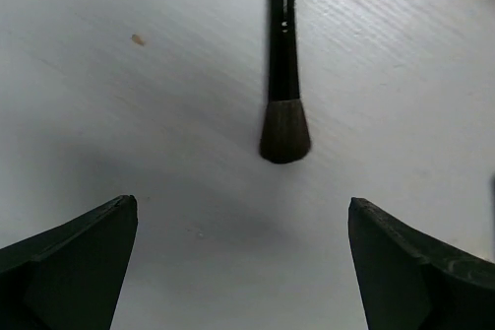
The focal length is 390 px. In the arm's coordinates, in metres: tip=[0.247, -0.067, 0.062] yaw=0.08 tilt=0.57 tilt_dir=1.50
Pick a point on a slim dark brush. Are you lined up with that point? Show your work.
Slim dark brush: pixel (284, 144)
Spot straight below the gripper: (235, 163)
Error right in the image ≈ 0.024 m
Error up in the image ≈ 0.012 m
Image right, in the arm's axes = (cos(yaw), sin(yaw)) = (cos(0.08), sin(0.08)) = (0.997, 0.080)
Image up, in the arm's axes = (-sin(yaw), cos(yaw)) = (-0.080, 0.997)
Move = error right × image right + error up × image up = 0.024 × (0.997, 0.080) + 0.012 × (-0.080, 0.997) = (0.023, 0.014) m
New position = tip + move = (0.247, -0.067) + (0.023, 0.014) = (0.270, -0.053) m
Length of the move = √(0.023² + 0.014²) = 0.027 m
Lined up (within 0.02 m)? 0.027 ≥ 0.02, so no
